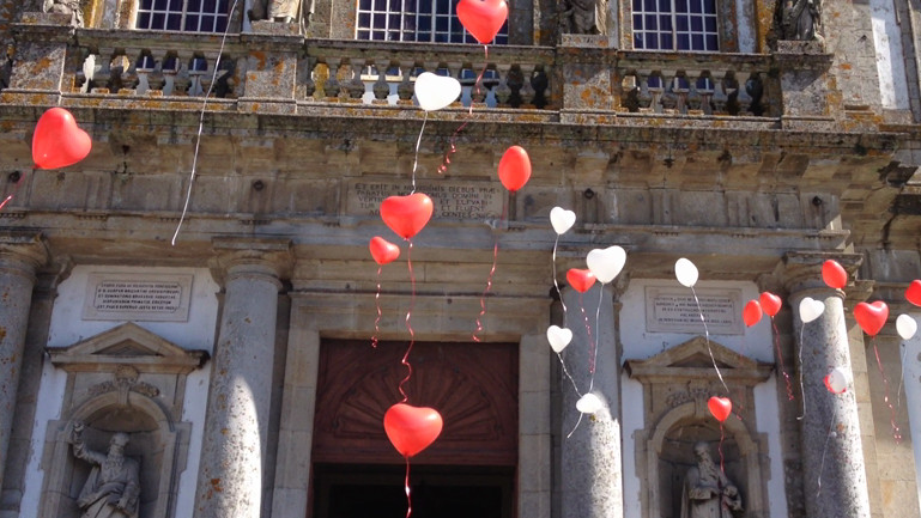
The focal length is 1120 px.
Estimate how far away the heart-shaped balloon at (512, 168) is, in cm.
897.7
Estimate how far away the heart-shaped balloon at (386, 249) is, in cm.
923.4
